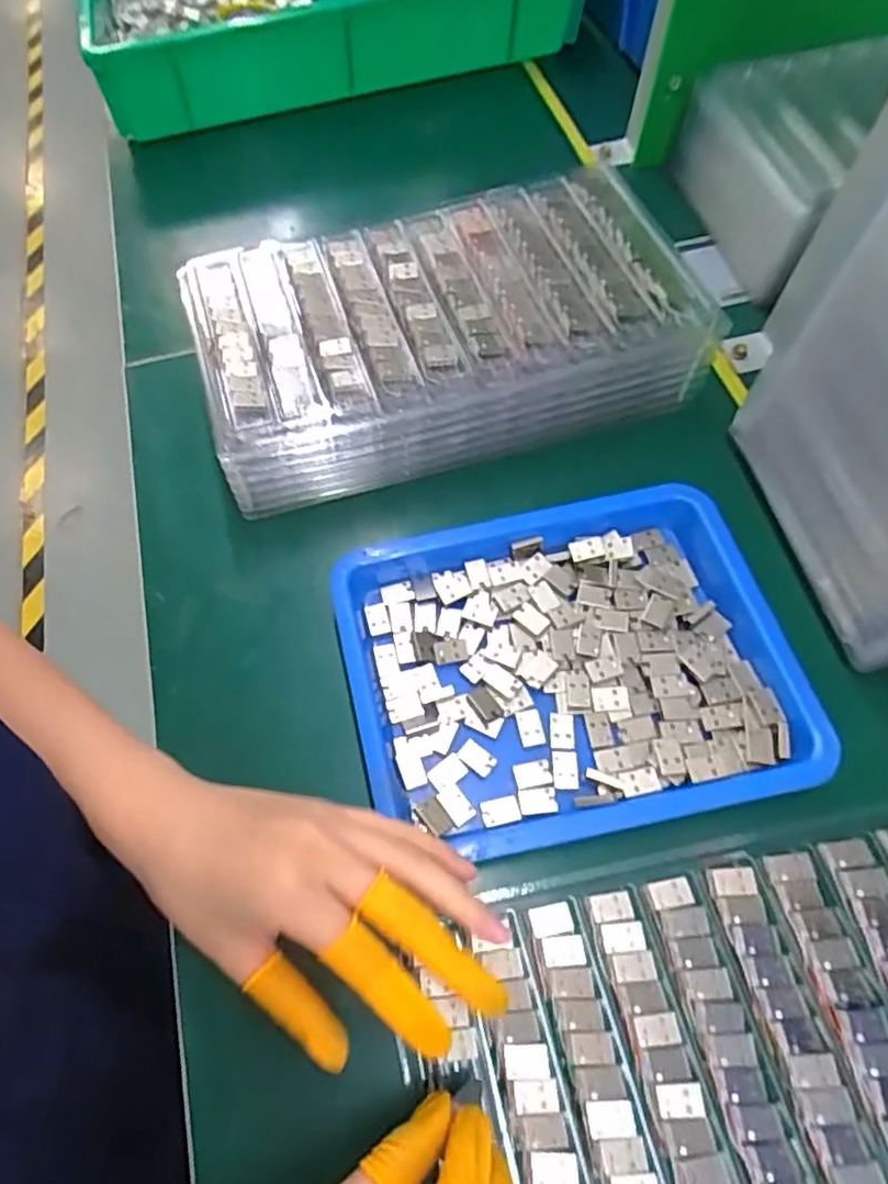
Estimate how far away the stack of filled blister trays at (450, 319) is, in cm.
42.8
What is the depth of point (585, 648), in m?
0.331
